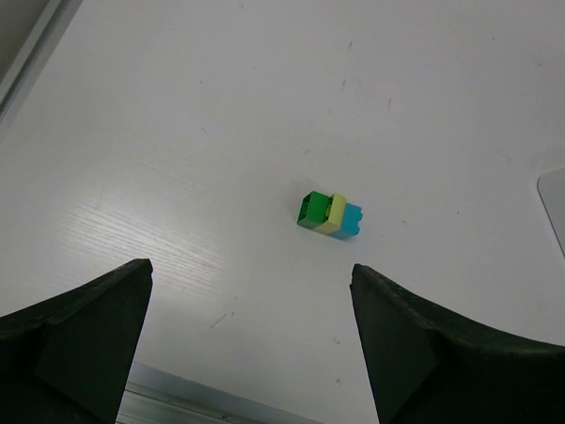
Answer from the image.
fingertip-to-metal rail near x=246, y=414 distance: 0.273 m
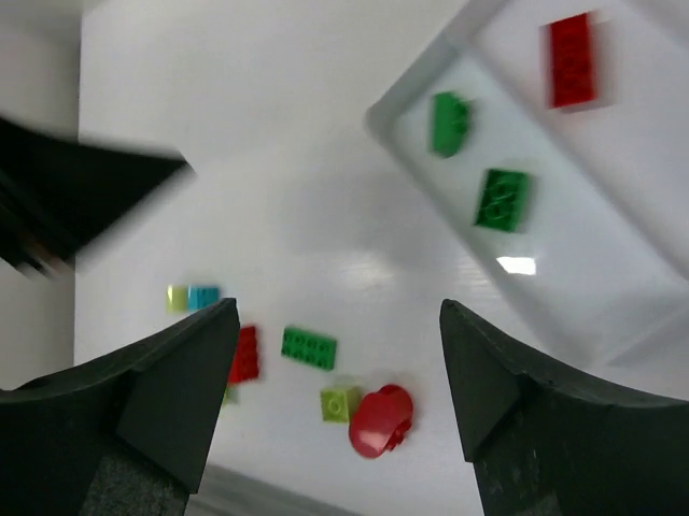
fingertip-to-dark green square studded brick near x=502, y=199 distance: 0.219 m
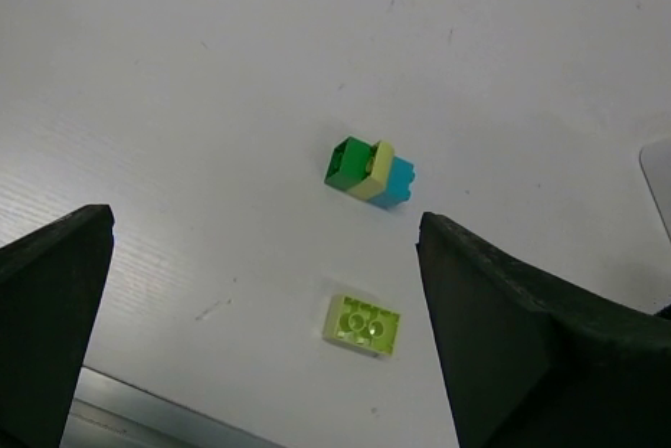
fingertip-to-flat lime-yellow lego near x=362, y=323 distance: 0.278 m
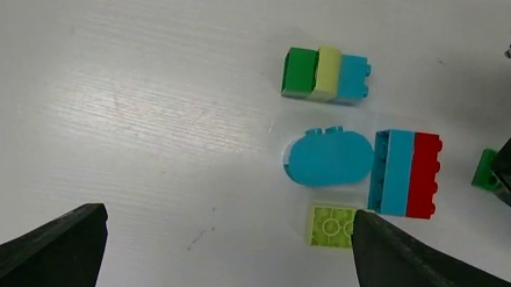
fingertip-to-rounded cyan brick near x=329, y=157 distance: 0.196 m
